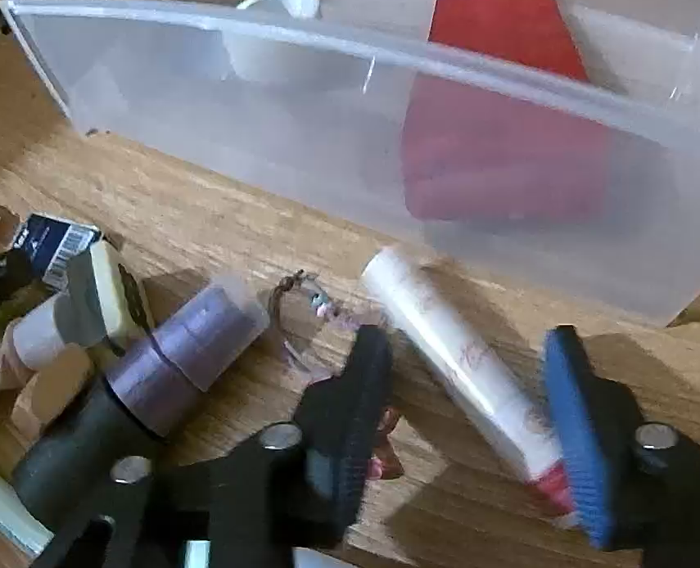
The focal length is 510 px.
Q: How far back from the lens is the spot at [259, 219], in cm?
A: 16.5 cm
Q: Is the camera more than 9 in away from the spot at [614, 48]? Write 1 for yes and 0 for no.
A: 0
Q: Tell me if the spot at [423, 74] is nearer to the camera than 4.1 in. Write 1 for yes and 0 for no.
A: 1
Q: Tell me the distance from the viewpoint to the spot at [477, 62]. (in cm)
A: 7.6 cm
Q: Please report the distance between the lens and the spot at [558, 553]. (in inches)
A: 4.0 in
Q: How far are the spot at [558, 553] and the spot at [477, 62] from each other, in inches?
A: 4.3 in
